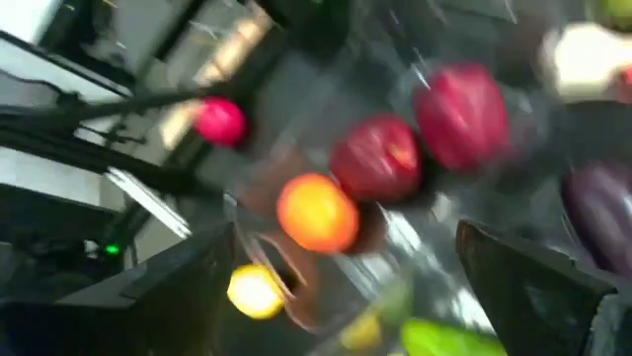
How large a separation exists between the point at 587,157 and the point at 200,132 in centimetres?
46.5

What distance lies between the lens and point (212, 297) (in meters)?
0.09

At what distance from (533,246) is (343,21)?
443 millimetres

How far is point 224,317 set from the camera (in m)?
0.41

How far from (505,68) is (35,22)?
3352 millimetres

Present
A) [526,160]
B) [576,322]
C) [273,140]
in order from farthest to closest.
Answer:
[273,140]
[526,160]
[576,322]

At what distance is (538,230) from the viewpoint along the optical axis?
9.63 inches

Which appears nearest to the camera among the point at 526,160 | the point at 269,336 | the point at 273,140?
the point at 526,160

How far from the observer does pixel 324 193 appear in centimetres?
30.0

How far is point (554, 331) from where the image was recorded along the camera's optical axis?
0.226 feet

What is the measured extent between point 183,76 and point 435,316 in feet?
2.30

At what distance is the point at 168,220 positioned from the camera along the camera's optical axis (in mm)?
523

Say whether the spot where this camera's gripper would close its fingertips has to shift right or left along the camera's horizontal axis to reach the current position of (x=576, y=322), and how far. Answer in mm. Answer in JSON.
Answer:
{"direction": "right", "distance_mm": 40}

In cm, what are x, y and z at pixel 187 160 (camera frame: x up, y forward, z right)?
(3.4, 56.5, -24.1)

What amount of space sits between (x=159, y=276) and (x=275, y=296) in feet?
0.97

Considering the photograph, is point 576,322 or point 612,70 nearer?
point 576,322

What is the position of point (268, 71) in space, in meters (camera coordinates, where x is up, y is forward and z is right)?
(0.176, 0.522, -0.090)

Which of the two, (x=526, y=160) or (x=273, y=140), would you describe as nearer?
(x=526, y=160)

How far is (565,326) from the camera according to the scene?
0.07m

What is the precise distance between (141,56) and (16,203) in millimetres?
398

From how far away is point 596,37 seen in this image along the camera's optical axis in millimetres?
238

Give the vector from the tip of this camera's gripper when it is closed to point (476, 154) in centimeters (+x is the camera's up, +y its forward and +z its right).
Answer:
(3.8, 13.5, 10.6)

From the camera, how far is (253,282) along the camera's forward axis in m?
0.35

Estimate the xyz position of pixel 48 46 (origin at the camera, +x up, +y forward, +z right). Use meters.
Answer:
(1.072, 2.573, -2.222)

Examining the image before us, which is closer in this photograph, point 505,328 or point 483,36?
point 505,328

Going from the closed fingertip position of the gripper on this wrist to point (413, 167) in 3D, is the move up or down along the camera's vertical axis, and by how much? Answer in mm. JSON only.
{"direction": "up", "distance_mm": 29}

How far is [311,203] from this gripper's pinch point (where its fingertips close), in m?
0.19
